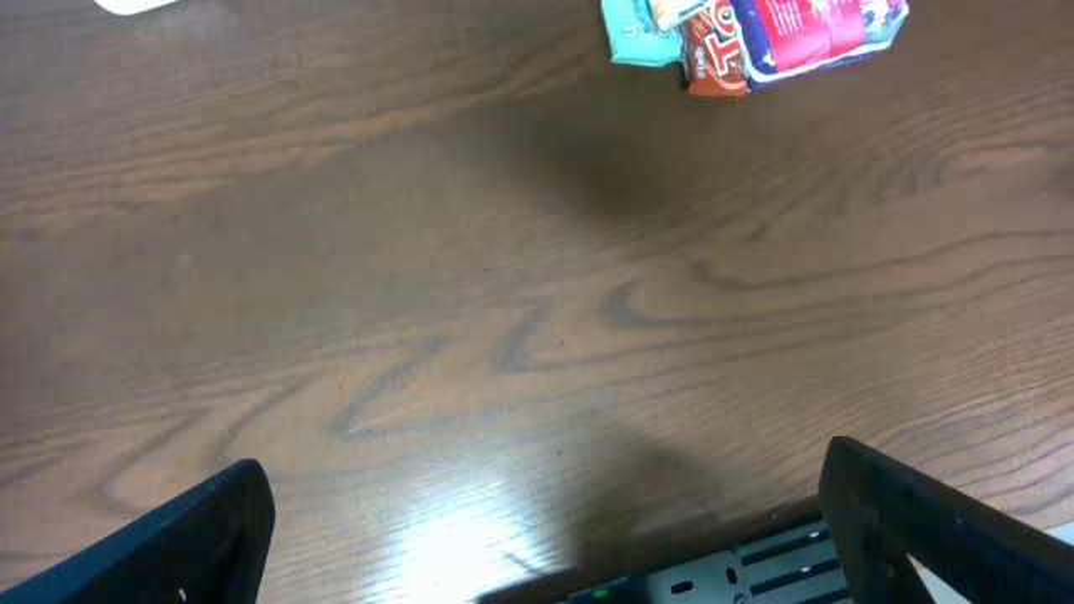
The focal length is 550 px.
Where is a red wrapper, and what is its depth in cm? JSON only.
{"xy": [710, 34], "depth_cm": 43.3}
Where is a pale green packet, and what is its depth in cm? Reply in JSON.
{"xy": [646, 47], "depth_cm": 44.9}
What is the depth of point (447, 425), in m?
0.420
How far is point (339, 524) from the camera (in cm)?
40.9
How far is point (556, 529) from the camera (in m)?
0.404
